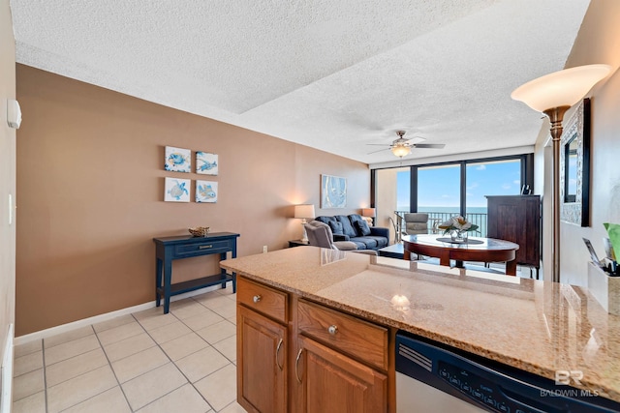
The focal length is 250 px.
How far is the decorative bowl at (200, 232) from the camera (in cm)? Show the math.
Endpoints: (188, 231), (209, 230)
Physical size ~ 26.3 cm
Size in pixels = sqrt((209 - 188)**2 + (231 - 230)**2) = 21 px
Depth = focal length * physical size / size in pixels = 250 * 26.3 / 21 = 313.1 cm
